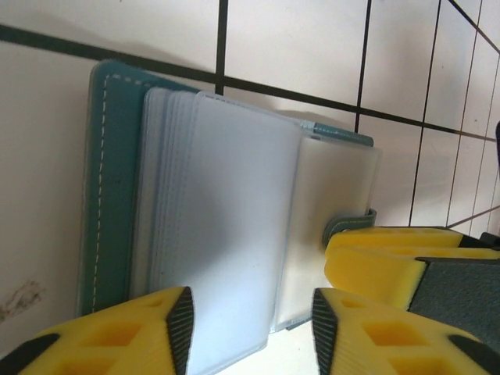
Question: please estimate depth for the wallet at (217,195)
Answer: about 4.0 inches

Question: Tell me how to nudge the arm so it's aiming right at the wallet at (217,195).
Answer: left: 0.5 inches; up: 1.0 inches

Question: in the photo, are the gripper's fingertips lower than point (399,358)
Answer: no

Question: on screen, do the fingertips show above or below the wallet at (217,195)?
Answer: below

